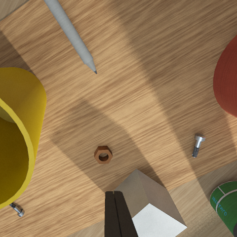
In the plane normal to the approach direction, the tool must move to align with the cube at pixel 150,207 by 0.048 m to the right and 0.074 m down.
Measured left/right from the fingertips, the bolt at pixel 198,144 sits 0.113 m to the right.
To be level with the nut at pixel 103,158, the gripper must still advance 0.113 m.
